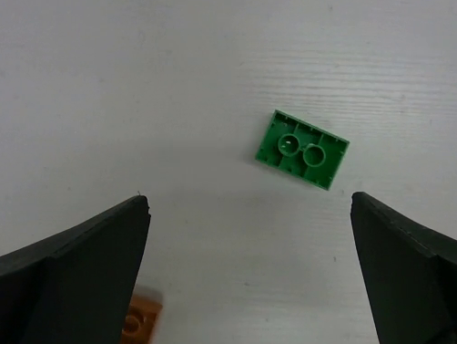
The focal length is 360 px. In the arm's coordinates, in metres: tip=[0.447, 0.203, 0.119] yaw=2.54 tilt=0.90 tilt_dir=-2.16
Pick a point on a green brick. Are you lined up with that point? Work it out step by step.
Green brick: pixel (295, 147)
Going straight down, the gripper lands at: (257, 187)
Error right in the image ≈ 0.024 m
Error up in the image ≈ 0.025 m
Image right, in the arm's axes = (cos(yaw), sin(yaw)) = (cos(2.54), sin(2.54)) = (-0.824, 0.566)
Image up, in the arm's axes = (-sin(yaw), cos(yaw)) = (-0.566, -0.824)
Move = error right * image right + error up * image up = 0.024 * (-0.824, 0.566) + 0.025 * (-0.566, -0.824) = (-0.034, -0.007) m
Goal = tip + move = (0.447, 0.203) + (-0.034, -0.007) = (0.413, 0.196) m
Distance to move = sqrt((-0.034)^2 + (-0.007)^2) = 0.035 m
Lined up (within 0.02 m)? 0.035 >= 0.02, so no
